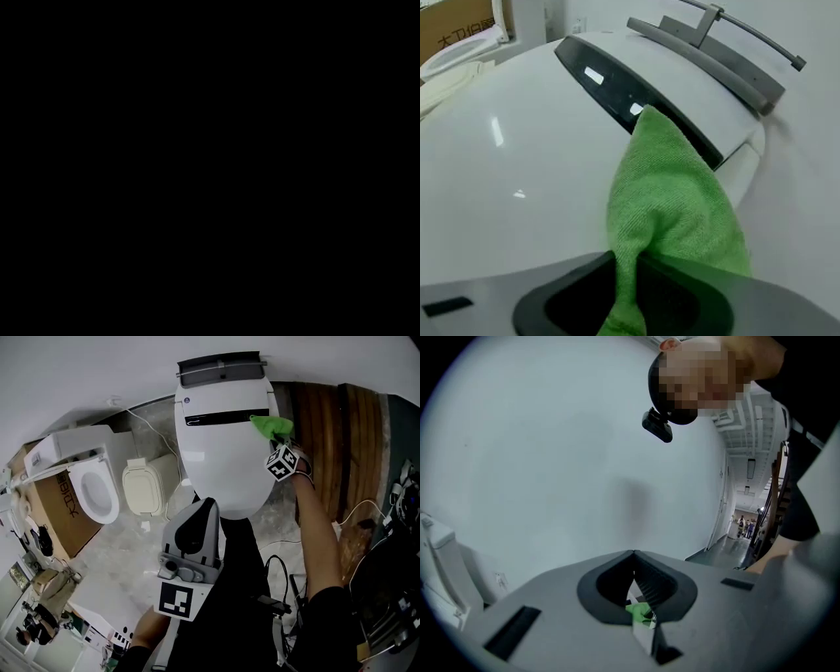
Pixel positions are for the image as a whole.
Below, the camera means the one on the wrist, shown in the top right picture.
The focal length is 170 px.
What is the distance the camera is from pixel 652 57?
20.1cm

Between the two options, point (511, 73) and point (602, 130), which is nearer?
point (602, 130)

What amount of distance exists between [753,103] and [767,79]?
0.10 m

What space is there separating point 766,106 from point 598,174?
222 mm

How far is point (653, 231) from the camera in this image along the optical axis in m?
0.10

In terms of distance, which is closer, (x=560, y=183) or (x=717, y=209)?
(x=717, y=209)

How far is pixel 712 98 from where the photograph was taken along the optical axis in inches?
7.04

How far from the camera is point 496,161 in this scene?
13.4 centimetres

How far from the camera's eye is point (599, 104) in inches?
6.84

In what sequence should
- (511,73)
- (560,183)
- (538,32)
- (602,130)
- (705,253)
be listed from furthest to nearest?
(538,32) → (511,73) → (602,130) → (560,183) → (705,253)

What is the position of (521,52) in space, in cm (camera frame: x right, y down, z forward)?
(-44.3, -48.2, 54.3)

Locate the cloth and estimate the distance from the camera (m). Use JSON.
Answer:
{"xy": [674, 199], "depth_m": 0.105}

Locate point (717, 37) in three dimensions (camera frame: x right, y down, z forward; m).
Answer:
(0.160, -0.242, 0.241)

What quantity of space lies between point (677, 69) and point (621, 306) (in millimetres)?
255

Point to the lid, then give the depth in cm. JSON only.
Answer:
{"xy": [497, 185], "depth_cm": 12.4}

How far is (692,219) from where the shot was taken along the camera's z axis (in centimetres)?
10.3

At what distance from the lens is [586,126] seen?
159 mm

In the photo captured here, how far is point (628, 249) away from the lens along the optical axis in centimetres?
9.6

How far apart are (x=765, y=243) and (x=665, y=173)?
292 mm
